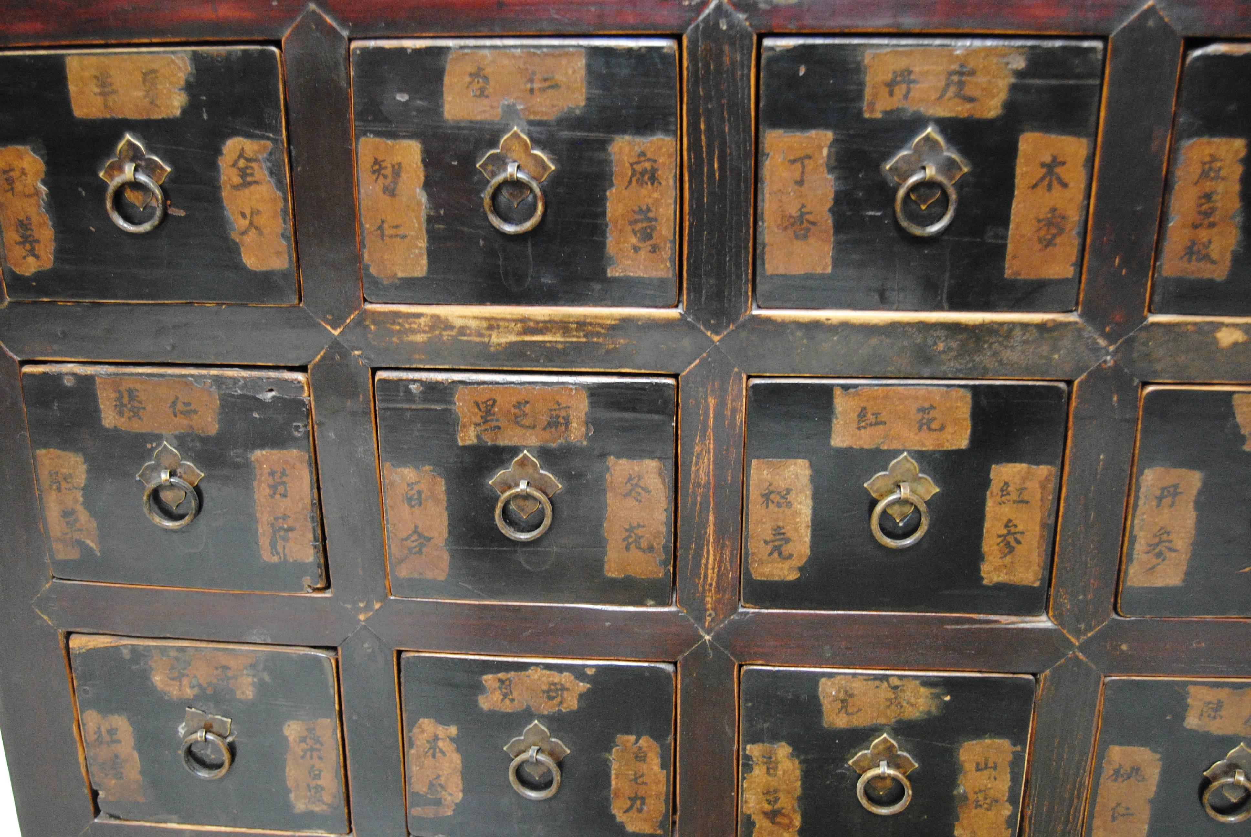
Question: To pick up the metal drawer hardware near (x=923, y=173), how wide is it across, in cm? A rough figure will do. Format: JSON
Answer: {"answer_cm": 3}

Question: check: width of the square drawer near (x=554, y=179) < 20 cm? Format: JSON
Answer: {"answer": true}

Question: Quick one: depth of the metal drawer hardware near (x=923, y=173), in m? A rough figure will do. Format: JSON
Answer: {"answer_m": 0.34}

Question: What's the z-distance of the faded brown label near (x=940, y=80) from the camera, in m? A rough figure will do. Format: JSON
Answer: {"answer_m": 0.34}

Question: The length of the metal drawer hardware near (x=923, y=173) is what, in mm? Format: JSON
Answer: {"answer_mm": 44}

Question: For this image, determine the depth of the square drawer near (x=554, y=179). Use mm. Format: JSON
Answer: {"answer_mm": 359}

